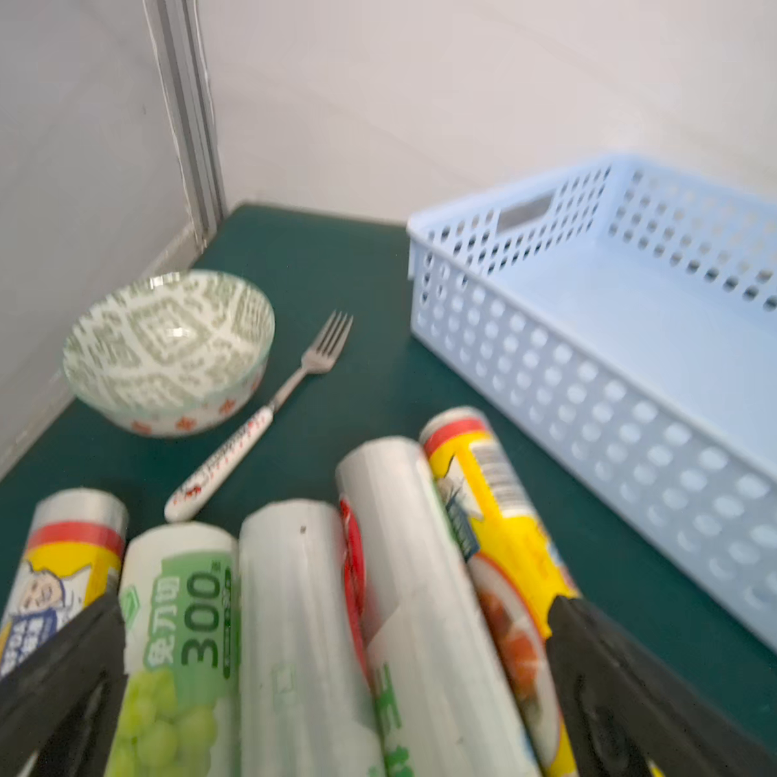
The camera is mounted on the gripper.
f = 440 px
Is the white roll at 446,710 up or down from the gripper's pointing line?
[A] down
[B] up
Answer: [A] down
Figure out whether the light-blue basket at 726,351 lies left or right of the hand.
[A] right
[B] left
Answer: [A] right
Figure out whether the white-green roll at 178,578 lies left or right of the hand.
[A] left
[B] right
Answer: [A] left
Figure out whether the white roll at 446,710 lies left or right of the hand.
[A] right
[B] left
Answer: [A] right
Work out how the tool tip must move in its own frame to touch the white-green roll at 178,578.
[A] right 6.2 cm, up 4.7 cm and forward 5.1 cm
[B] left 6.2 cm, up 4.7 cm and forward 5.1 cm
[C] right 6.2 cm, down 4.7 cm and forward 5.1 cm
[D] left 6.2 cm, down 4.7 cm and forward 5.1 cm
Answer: [D] left 6.2 cm, down 4.7 cm and forward 5.1 cm
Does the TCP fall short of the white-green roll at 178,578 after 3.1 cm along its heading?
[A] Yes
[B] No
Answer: [A] Yes
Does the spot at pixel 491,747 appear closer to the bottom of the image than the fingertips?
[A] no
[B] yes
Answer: [B] yes
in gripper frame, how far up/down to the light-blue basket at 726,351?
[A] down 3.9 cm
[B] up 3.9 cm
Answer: [A] down 3.9 cm
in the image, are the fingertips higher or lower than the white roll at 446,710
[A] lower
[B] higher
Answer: [B] higher
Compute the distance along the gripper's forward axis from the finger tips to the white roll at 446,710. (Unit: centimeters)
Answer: 1.7 cm.
